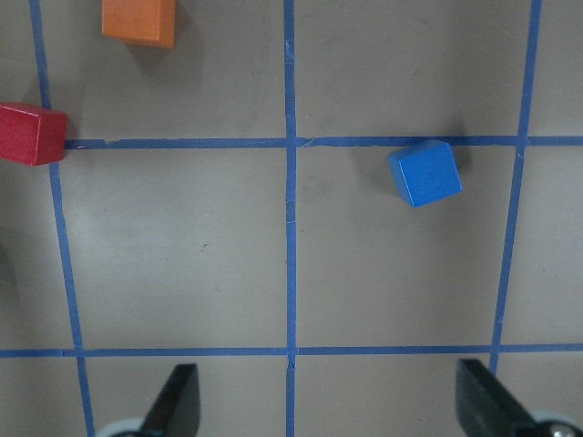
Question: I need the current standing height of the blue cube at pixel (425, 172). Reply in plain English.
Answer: I'd say 5.1 centimeters.

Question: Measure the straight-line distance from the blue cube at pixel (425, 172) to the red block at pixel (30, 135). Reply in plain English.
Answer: Approximately 36.4 centimeters.

